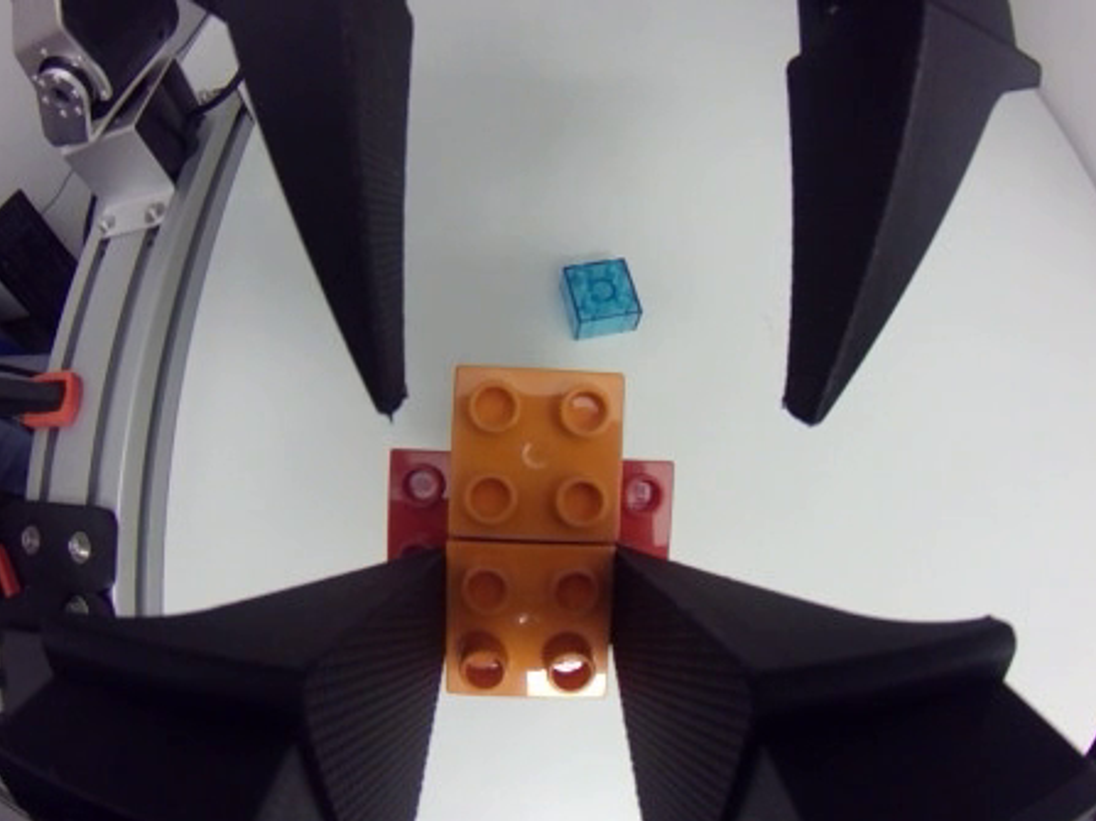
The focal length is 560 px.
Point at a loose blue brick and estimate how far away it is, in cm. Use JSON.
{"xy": [604, 292], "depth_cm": 25.6}
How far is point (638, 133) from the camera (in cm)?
31.7
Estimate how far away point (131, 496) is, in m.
0.205
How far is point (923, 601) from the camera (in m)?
0.230
